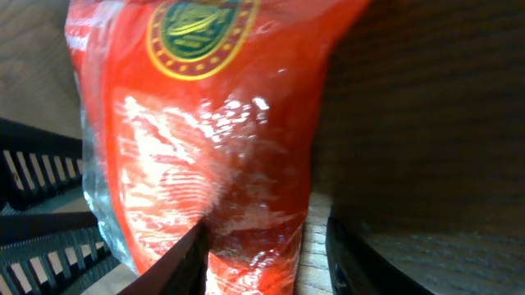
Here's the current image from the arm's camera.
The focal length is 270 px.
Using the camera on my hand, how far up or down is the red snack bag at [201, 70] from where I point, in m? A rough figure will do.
Looks like 0.06 m up.
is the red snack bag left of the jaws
Yes
